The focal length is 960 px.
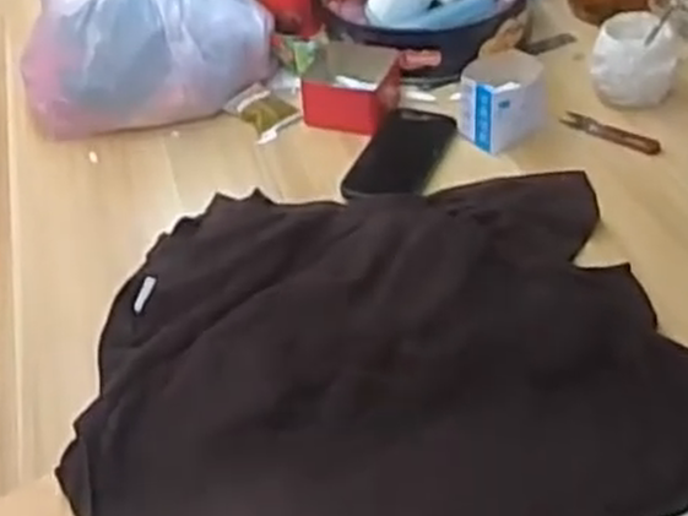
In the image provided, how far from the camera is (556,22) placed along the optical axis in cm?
131.8

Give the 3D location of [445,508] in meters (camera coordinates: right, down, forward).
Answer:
(0.074, 0.181, 0.709)

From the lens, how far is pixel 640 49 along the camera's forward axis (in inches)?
41.74

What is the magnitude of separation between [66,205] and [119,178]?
66mm

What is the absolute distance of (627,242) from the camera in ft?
3.073

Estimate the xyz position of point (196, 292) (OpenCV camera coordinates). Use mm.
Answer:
(-129, 30, 850)

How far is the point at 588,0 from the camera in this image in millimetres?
1236

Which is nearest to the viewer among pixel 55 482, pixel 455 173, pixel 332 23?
pixel 55 482

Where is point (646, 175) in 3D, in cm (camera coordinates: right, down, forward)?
(32.0, -8.7, 101.6)

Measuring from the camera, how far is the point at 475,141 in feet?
3.485

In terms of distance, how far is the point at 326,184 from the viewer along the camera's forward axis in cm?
103.1

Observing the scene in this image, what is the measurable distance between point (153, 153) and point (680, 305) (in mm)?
582

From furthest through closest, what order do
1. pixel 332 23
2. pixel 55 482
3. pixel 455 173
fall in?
pixel 332 23 > pixel 455 173 > pixel 55 482

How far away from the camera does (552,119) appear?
1099mm

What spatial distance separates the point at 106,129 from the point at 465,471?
59.8cm

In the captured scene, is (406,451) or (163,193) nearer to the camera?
(406,451)

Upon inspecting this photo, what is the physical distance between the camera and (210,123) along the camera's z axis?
112.5cm

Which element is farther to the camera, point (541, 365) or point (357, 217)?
point (357, 217)

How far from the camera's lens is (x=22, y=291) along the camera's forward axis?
3.040 ft

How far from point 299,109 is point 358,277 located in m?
0.359

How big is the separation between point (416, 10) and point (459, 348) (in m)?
0.550

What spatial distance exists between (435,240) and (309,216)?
0.129 meters
